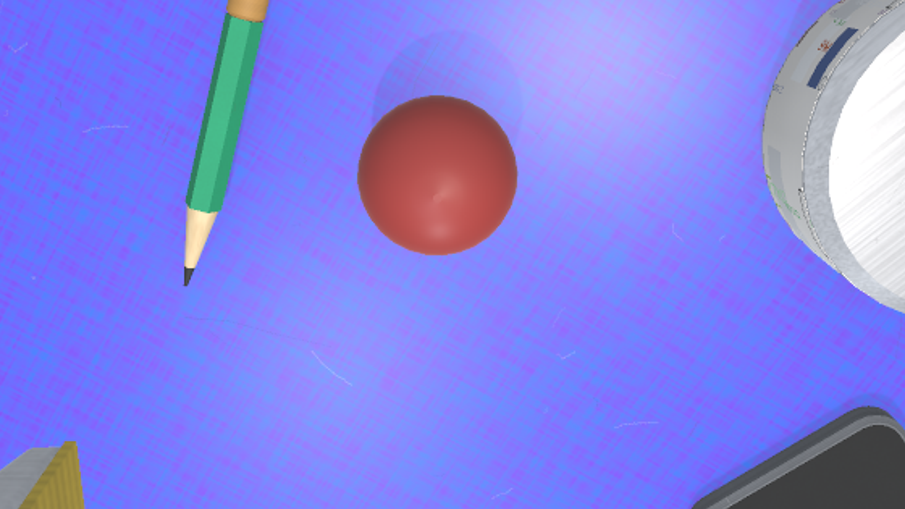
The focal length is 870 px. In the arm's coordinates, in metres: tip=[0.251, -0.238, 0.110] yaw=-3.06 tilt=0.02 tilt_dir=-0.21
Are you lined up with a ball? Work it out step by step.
Ball: at (437, 175)
Where the gripper would land: (472, 210)
Gap right in the image ~ -0.008 m
Gap up in the image ~ 0.009 m
Image right, in the arm's axes = (cos(yaw), sin(yaw)) = (cos(-3.06), sin(-3.06)) = (-0.997, -0.082)
Image up, in the arm's axes = (-sin(yaw), cos(yaw)) = (0.082, -0.997)
Move = gap right * image right + gap up * image up = -0.008 * (-0.997, -0.082) + 0.009 * (0.082, -0.997) = (0.009, -0.008) m
New position = tip + move = (0.251, -0.238) + (0.009, -0.008) = (0.260, -0.246) m
Distance to move = sqrt(0.009**2 + (-0.008)**2) = 0.012 m
Lined up (within 0.02 m)? 0.012 < 0.02, so yes
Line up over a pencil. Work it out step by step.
Pencil: at (223, 115)
Where the gripper would land: (472, 210)
Gap right in the image ~ -0.063 m
Gap up in the image ~ 0.016 m
Image right, in the arm's axes = (cos(yaw), sin(yaw)) = (cos(-3.06), sin(-3.06)) = (-0.997, -0.082)
Image up, in the arm's axes = (-sin(yaw), cos(yaw)) = (0.082, -0.997)
Move = gap right * image right + gap up * image up = -0.063 * (-0.997, -0.082) + 0.016 * (0.082, -0.997) = (0.064, -0.011) m
New position = tip + move = (0.251, -0.238) + (0.064, -0.011) = (0.315, -0.249) m
Distance to move = sqrt(0.064**2 + (-0.011)**2) = 0.065 m
Lined up to begin with (within 0.02 m)? 0.065 >= 0.02, so no
